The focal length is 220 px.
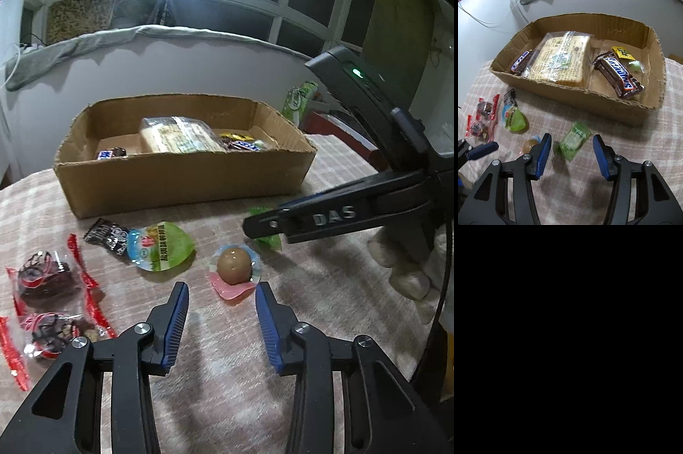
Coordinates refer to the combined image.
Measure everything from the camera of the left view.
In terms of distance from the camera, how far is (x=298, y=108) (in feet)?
2.606

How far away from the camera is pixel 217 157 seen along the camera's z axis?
0.168m

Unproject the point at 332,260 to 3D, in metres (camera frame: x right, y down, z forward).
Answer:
(0.105, 0.032, 0.193)

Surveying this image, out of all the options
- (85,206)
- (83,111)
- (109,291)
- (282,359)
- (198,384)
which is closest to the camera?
(282,359)

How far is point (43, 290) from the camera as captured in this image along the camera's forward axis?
0.101 m

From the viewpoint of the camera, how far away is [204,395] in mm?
102

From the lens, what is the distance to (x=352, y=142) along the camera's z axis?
0.697 metres

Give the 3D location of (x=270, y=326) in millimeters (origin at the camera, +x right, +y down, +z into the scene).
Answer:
(20, 44, 87)

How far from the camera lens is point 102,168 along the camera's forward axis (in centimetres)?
13.9

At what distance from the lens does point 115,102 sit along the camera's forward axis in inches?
9.04

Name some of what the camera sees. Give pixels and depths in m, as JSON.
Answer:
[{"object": "egg snack", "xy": [234, 267], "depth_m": 0.156}]

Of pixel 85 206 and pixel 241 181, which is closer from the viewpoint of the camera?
pixel 85 206

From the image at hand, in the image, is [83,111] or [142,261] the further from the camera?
[83,111]

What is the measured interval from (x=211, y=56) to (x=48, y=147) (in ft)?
1.951

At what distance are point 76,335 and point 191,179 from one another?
5.84 inches

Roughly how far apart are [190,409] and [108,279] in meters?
0.110

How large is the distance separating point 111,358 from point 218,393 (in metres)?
0.079

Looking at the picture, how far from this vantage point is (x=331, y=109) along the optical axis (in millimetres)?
977
